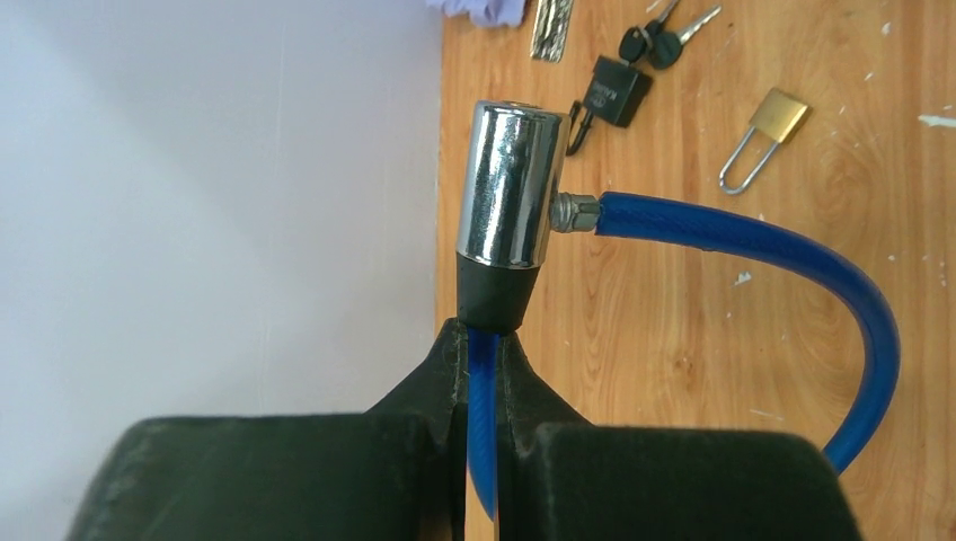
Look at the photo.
### Provide the 3D position vector of the chrome cylinder in the camera's frame, axes x right, y up, z backward, in cm.
0.8, 3.3, -11.3

### Locate the key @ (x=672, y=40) in 3D relative to the camera. Output x, y, z in cm, where the axes are x right, y up, z backward.
15.2, 19.3, -39.6

